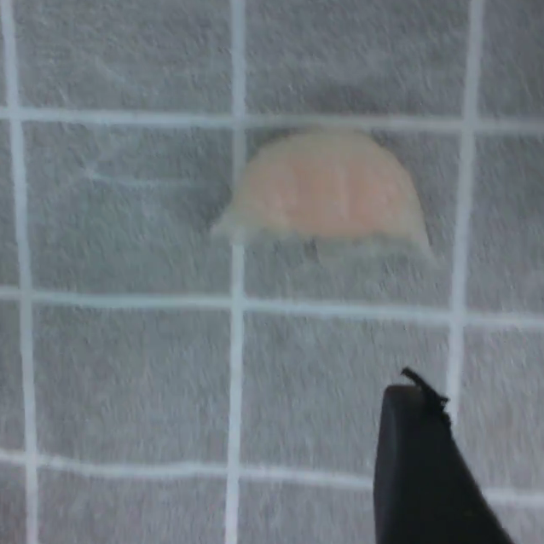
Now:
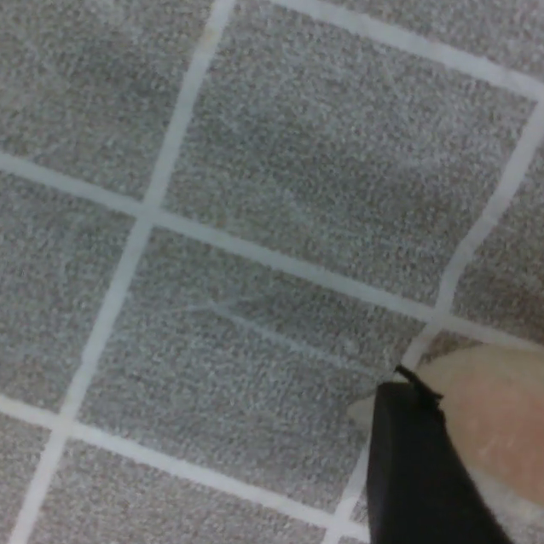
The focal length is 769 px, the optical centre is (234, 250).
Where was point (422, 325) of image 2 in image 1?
[231, 132]
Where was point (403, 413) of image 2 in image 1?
on the gripper
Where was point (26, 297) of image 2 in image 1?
out of view
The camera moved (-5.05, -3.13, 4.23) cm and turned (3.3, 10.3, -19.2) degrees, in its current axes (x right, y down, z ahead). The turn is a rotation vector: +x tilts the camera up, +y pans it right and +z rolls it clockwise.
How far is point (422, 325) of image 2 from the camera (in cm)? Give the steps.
In image 1: (231, 132)
Lens distortion: small
Without the rotation = (231, 132) rotated by (-3.3, -10.3, 19.2) degrees = (126, 158)
Disparity in x = 126 - 422 = -296 px
Pixels from centre = 126 - 234 = -108 px
Depth = (focal length × move right - pixels from centre × move ahead) / disparity = (769 × (-5.05) - (-108) × 4.23) / (-296) = (-3883.45 - (-456.84)) / (-296) = -3426.61 / (-296) = 11.6 cm
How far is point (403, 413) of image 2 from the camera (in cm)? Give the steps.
In image 1: it moves with the camera, so can't triangulate
Depth ≈ 10.5 cm
